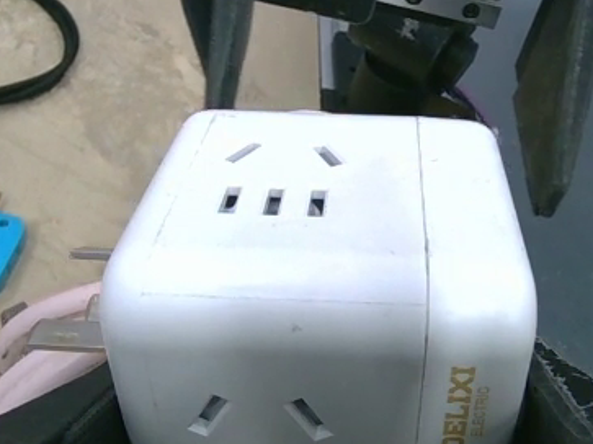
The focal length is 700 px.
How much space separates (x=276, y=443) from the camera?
102 millimetres

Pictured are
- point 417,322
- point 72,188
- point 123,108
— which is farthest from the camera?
point 123,108

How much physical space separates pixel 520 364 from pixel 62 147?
45.3cm

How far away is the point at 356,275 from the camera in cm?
9.2

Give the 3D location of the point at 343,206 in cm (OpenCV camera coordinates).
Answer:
(0.7, -0.2, 10.3)

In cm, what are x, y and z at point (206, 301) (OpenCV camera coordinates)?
(-1.1, 1.0, 9.3)

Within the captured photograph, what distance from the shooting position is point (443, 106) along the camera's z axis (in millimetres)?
485

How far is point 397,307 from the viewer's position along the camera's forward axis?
90 millimetres

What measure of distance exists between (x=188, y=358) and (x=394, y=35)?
0.41 meters

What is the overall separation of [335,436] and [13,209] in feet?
1.33

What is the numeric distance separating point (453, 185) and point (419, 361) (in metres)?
0.03

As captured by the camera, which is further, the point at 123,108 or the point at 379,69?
the point at 123,108

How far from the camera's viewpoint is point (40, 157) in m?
0.49

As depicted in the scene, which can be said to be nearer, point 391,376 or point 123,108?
point 391,376

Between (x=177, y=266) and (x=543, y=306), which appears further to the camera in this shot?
(x=543, y=306)

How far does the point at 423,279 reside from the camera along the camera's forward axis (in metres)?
0.09

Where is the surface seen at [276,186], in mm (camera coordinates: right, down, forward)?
(-3, -5, 108)

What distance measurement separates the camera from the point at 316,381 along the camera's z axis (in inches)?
3.72

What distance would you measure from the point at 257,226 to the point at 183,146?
0.088 feet

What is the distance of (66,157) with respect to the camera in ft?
1.62

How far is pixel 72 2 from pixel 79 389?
54.2 centimetres

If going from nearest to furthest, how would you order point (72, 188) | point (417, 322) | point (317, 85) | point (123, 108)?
1. point (417, 322)
2. point (72, 188)
3. point (123, 108)
4. point (317, 85)

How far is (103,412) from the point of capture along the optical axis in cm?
9.8
